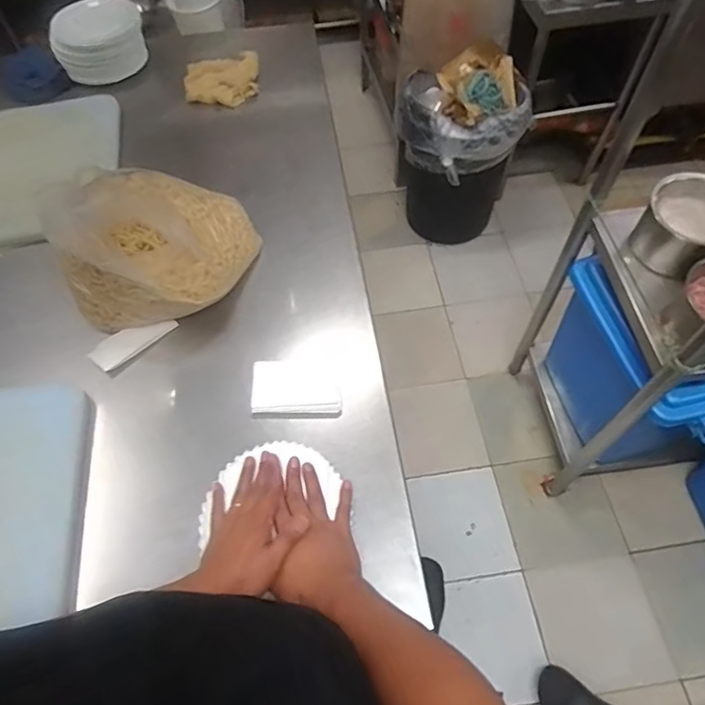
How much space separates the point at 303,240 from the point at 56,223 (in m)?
0.399

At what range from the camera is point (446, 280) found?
2041 mm

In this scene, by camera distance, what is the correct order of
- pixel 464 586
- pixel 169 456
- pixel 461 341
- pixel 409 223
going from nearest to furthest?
pixel 169 456 < pixel 464 586 < pixel 461 341 < pixel 409 223

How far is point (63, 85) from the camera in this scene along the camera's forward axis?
3.938ft

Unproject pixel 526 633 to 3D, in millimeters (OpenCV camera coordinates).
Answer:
(449, 726, 1412)

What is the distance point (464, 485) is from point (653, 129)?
5.184 feet

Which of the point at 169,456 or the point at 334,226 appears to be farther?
the point at 334,226

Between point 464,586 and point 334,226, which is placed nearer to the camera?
point 334,226

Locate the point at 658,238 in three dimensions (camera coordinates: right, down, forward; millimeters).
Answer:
(614, -229, 1096)

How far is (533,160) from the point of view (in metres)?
2.326

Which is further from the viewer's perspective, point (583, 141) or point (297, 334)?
point (583, 141)

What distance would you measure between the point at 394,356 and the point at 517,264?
2.284ft

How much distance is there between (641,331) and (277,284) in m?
0.765

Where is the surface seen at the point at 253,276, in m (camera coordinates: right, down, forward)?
(-0.173, -0.132, 0.956)

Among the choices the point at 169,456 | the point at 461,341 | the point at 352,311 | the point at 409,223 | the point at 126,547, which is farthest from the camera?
the point at 409,223

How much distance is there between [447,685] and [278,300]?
26.08 inches

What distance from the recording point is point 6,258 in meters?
0.969

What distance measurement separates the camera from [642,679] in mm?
1353

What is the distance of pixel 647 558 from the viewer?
147.9 centimetres

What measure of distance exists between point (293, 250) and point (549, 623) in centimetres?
117.2

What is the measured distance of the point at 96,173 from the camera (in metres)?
0.887

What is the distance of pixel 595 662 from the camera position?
137.9 cm

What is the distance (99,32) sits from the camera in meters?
1.217
